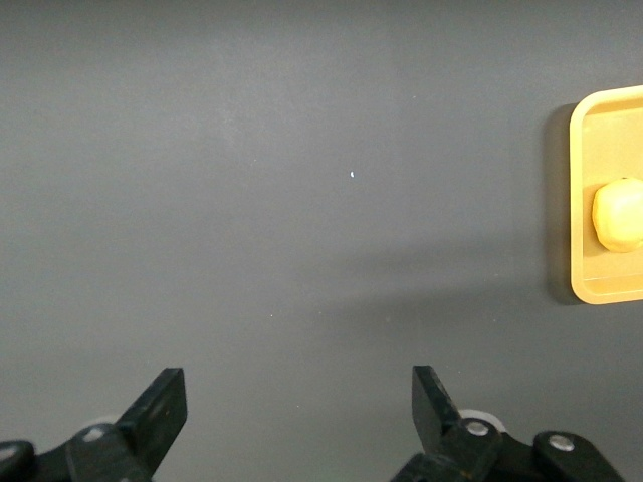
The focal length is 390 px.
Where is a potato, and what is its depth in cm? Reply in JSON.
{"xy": [618, 214], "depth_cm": 45.8}
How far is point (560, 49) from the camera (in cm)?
46.4
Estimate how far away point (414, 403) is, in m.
0.149
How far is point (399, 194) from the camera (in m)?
0.501
